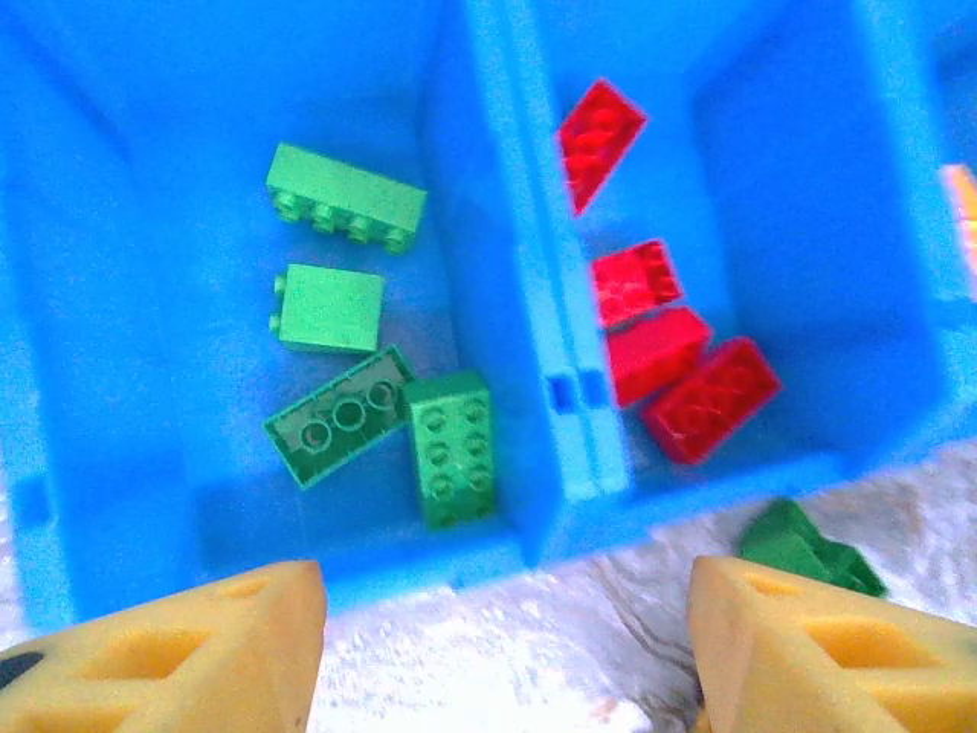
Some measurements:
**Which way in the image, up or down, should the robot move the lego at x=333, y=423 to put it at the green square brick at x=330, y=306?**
Up.

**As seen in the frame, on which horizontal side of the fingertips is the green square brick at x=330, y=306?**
Left.

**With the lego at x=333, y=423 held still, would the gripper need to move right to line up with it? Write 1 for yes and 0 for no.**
0

